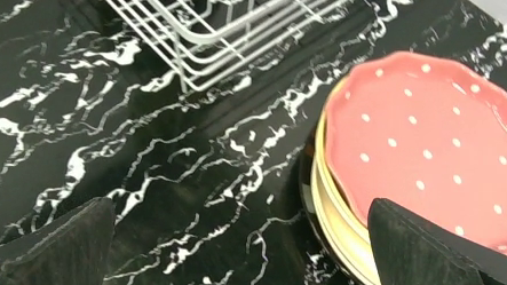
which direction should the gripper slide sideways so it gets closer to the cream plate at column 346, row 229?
Right.

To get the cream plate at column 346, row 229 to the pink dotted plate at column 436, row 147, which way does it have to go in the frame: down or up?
Up.

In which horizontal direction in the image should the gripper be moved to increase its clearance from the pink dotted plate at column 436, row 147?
Left.

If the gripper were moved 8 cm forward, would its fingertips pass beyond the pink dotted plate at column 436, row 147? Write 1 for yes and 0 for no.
0

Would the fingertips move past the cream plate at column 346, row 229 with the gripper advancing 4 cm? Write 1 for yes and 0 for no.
0

